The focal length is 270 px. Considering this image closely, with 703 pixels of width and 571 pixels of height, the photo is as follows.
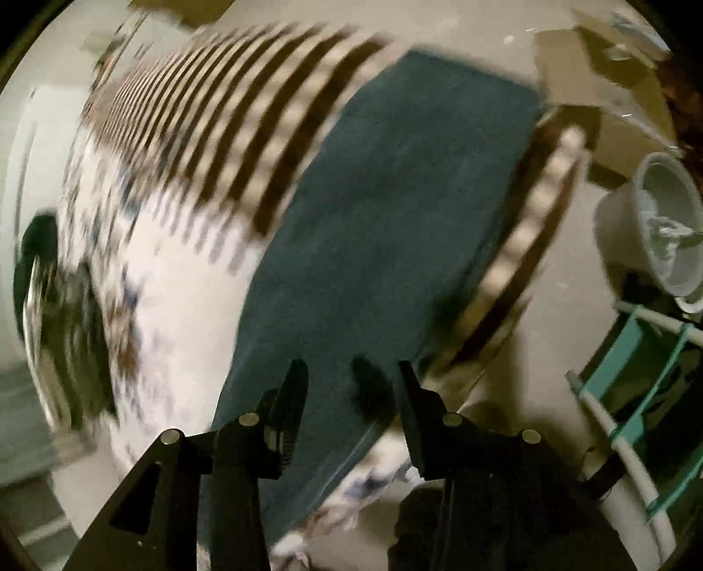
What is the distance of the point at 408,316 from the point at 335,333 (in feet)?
0.11

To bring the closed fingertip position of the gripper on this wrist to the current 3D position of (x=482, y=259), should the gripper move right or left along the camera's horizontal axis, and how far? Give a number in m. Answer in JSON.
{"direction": "right", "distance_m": 0.053}

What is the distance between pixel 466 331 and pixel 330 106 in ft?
0.39

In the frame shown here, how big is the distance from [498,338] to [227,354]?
0.473 feet

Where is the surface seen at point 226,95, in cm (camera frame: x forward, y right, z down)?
(12.1, -7.5, -12.6)

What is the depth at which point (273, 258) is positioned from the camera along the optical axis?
12.7 cm

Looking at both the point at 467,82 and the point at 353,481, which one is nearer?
the point at 467,82

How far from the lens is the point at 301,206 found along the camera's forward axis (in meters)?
0.12

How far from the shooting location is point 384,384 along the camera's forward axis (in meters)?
0.12

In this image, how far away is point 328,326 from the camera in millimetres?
123

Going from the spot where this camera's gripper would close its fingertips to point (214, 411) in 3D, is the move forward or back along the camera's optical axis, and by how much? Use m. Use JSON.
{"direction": "forward", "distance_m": 0.034}

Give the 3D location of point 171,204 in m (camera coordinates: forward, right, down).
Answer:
(0.149, -0.121, -0.063)

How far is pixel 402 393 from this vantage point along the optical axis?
0.316ft

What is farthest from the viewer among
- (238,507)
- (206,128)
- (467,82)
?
(206,128)

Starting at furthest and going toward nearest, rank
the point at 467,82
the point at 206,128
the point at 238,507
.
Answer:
the point at 206,128 > the point at 467,82 > the point at 238,507

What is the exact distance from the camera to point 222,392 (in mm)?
155

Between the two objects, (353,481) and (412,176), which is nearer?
(412,176)

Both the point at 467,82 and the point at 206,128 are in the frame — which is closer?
the point at 467,82

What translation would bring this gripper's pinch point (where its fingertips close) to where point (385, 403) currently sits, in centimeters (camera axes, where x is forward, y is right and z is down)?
(-0.6, 1.8, 1.6)

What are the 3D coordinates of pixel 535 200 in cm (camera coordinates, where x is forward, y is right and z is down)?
(8.7, 7.8, -4.0)

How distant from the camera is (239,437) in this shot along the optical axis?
65 millimetres

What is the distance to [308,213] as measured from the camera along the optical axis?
11.8 cm

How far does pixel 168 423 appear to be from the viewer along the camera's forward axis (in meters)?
0.20

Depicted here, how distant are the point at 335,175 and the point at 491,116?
74 millimetres

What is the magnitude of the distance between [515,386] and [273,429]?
0.11 m

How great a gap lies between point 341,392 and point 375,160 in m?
0.11

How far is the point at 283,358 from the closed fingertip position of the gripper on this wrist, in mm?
35
